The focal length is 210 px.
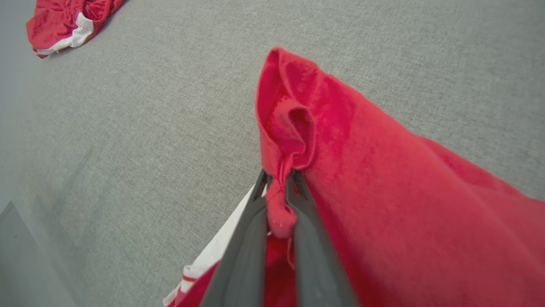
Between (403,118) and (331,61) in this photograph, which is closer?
(403,118)

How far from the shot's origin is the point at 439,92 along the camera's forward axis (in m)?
0.141

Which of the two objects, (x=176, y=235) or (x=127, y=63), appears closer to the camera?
(x=176, y=235)

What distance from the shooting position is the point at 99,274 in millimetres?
176

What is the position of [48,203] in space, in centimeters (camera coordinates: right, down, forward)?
(-24.8, 5.6, 22.2)

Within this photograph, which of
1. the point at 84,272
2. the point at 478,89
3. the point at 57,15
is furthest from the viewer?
the point at 57,15

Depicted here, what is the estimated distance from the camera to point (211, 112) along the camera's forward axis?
0.183 m

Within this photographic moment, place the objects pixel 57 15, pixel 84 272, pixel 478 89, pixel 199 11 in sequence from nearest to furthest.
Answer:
pixel 478 89, pixel 84 272, pixel 199 11, pixel 57 15

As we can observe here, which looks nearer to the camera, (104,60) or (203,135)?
(203,135)

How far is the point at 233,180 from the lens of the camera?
15.7 cm

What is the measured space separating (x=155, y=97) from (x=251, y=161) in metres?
0.130

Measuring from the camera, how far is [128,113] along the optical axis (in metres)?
0.214

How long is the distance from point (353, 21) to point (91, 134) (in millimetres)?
287

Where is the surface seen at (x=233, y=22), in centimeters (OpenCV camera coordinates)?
(-4.1, -13.8, 22.0)

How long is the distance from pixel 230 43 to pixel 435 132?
19.0 centimetres

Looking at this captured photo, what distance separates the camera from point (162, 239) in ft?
0.529

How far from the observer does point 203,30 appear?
0.228 meters

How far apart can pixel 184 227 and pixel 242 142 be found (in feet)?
0.254

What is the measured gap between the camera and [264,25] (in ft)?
0.675

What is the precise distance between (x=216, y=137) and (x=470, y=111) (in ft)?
0.590

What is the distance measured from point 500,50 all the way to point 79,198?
38.4 cm

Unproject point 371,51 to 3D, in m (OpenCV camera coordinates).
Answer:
(0.079, -0.081, 0.166)

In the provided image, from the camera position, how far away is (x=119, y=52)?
25.9cm
